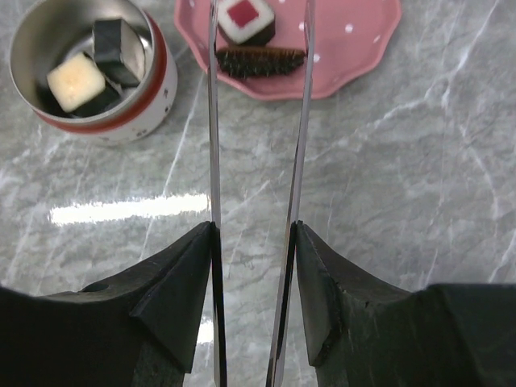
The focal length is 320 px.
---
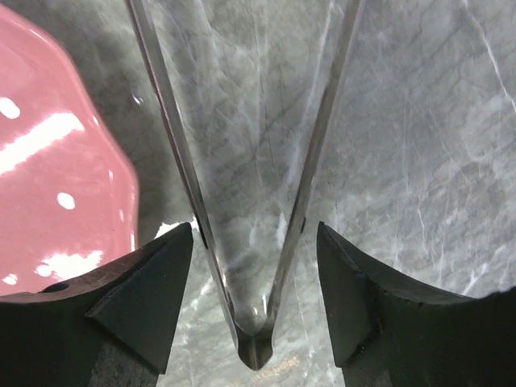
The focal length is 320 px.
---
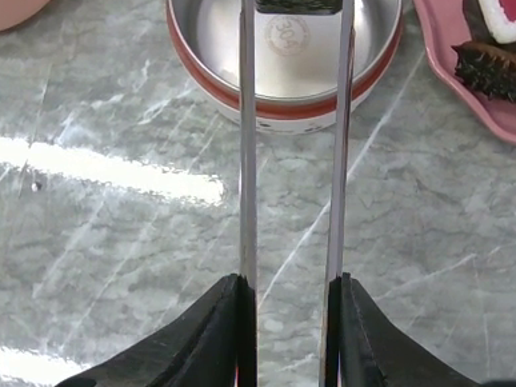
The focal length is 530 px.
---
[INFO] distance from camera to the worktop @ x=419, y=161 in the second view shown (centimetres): 16.5
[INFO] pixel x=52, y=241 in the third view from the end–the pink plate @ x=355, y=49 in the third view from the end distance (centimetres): 31.1
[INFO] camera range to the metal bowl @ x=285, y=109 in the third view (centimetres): 25.0
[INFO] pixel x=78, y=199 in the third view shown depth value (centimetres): 29.8
